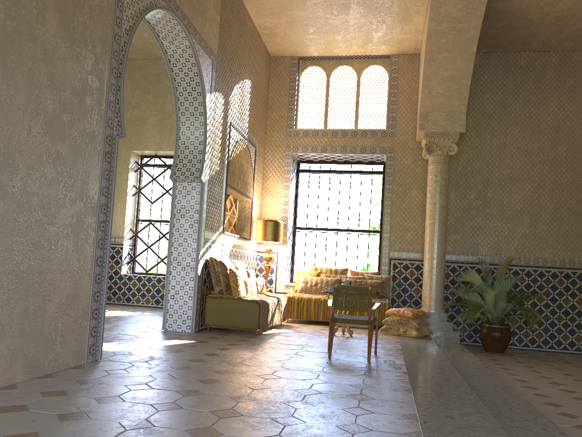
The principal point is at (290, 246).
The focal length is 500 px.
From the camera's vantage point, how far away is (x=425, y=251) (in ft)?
44.7

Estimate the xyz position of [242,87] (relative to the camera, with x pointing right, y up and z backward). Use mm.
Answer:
(-1239, 4042, -12829)

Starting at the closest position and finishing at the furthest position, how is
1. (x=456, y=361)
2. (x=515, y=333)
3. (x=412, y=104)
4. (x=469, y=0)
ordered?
(x=456, y=361) < (x=469, y=0) < (x=515, y=333) < (x=412, y=104)

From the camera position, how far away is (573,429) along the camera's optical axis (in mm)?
6232

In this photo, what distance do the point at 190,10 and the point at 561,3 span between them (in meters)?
8.62

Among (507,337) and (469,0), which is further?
(507,337)

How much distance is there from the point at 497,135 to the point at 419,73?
2.89m

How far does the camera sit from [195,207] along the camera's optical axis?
10433 millimetres

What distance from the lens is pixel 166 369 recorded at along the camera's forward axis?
21.7ft

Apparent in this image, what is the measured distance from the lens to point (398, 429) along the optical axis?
4.55 m

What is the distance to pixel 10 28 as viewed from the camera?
5.03 meters

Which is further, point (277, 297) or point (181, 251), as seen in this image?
point (277, 297)

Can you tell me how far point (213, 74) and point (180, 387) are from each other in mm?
7303

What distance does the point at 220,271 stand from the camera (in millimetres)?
10864

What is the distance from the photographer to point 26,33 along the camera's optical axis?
5.26 m

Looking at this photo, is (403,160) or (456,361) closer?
(456,361)

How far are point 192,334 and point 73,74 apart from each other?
5581 millimetres

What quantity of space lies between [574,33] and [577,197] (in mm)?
4249

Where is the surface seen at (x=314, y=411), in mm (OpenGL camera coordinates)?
(228, -1633, -4984)

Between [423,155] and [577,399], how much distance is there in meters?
8.07

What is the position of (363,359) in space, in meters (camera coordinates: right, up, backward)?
(1.20, -1.87, -8.35)

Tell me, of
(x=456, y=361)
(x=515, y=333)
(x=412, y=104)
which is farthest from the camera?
(x=412, y=104)

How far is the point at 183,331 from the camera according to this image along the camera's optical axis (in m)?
10.3
